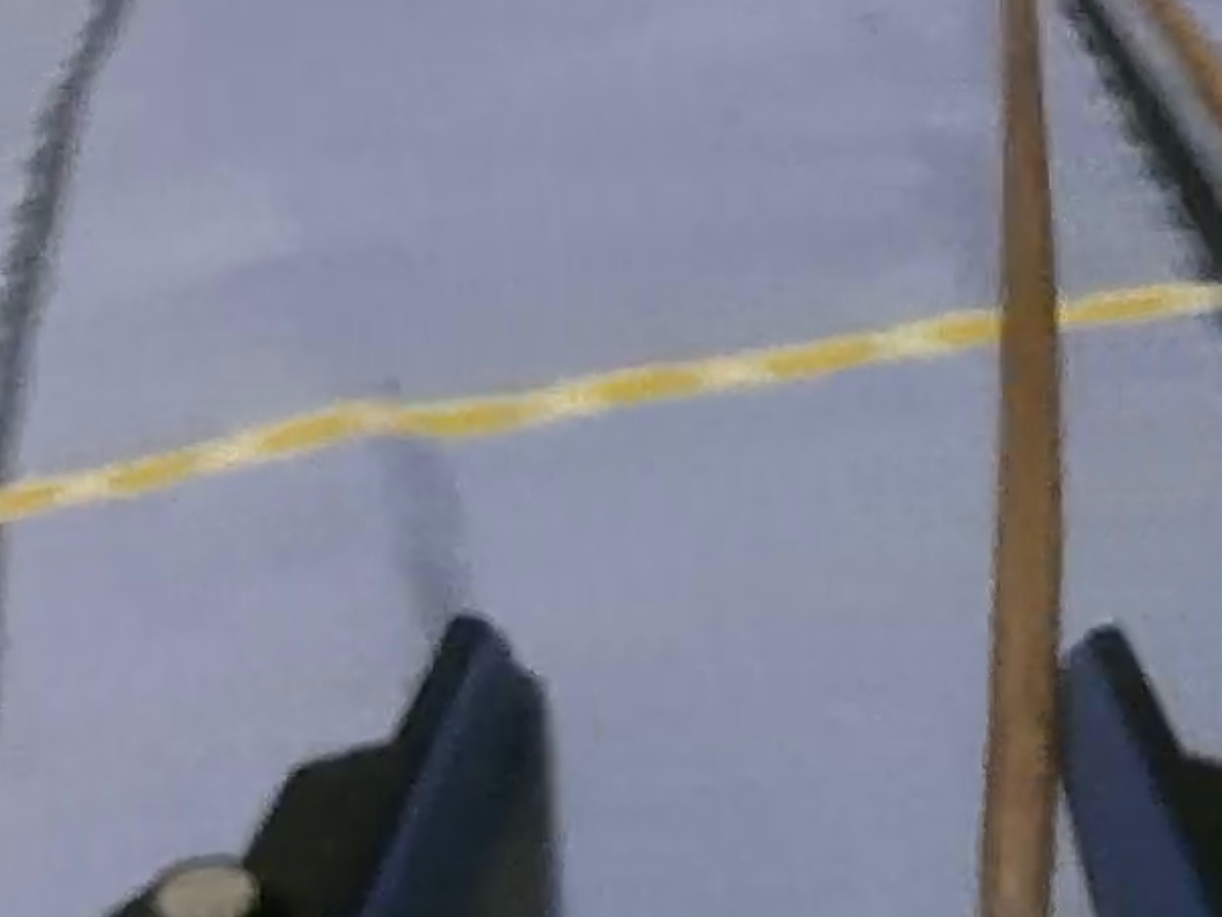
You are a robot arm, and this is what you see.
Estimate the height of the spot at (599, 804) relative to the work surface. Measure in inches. 0.0
